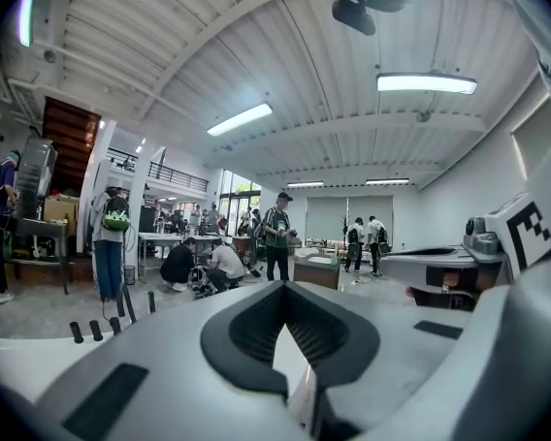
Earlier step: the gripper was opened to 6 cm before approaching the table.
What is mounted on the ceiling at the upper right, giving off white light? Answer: A long light fixture
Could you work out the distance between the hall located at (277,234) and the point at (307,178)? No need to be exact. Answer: approx. 2.9 metres
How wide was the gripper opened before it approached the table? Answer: 6 cm
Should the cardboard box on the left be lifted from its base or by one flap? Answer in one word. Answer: Base
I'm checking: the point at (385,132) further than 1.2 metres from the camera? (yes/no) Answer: yes
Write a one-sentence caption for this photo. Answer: A wide-angle view from behind a gripper shows people standing and crouching in a bright, white-walled workshop.
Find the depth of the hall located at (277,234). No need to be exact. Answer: approx. 2.3 metres
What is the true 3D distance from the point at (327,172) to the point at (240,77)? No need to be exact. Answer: approx. 3.4 metres
